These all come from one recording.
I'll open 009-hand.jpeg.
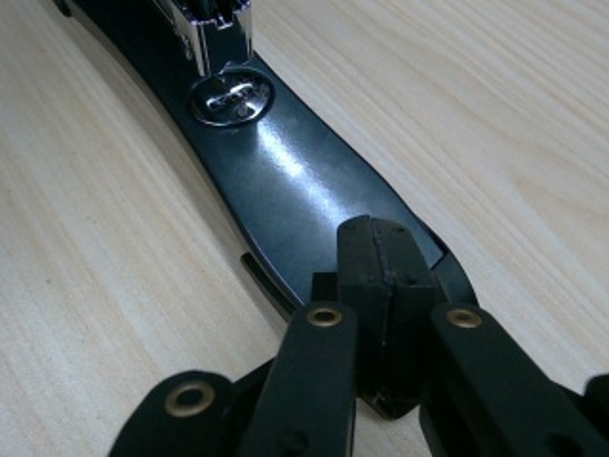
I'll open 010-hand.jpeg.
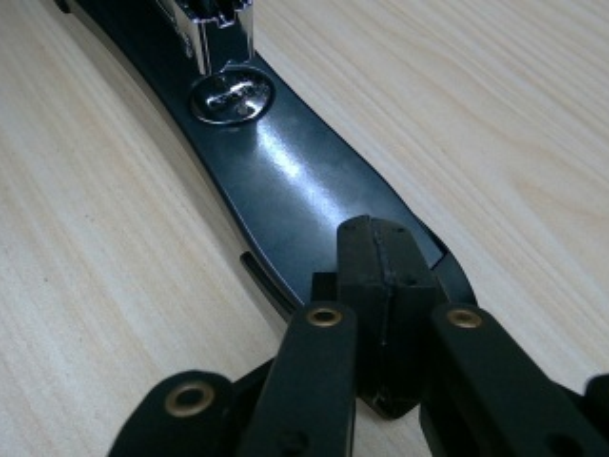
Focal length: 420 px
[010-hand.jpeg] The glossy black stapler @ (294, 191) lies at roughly 12.4 cm from the camera.
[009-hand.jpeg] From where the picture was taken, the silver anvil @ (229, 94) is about 13.8 cm away.
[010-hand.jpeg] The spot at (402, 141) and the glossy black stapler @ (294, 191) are 5.5 cm apart.
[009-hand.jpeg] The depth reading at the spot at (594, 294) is 13.0 cm.
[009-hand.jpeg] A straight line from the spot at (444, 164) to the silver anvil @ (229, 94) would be 8.0 cm long.
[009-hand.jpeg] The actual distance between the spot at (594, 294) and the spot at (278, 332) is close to 10.4 cm.
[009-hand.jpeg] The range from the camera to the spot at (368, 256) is 8.4 cm.
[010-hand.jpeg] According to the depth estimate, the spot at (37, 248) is 12.7 cm from the camera.
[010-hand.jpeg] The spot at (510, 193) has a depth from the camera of 14.7 cm.
